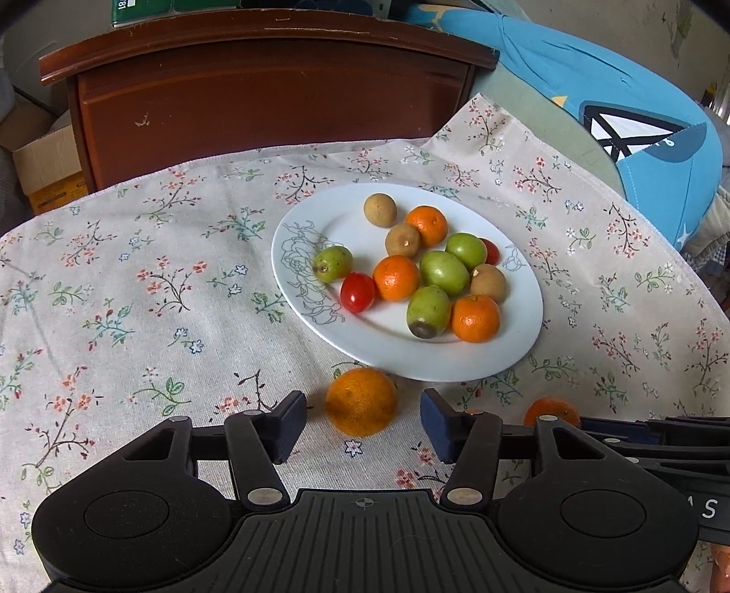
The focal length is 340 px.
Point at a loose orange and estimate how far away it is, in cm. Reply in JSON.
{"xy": [361, 402], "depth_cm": 15.1}
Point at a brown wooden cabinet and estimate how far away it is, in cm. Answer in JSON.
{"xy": [274, 91], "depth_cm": 27.2}
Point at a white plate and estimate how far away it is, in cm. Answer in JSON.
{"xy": [402, 361], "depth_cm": 18.4}
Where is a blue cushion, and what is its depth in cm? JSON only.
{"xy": [616, 114], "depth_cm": 22.2}
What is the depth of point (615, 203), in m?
0.26
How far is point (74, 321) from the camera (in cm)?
16.9
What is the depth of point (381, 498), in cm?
6.1
